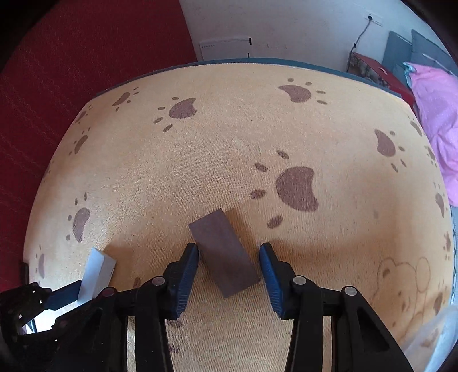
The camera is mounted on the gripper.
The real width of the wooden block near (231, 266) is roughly 28 millimeters.
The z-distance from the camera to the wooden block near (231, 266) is 112 millimeters.
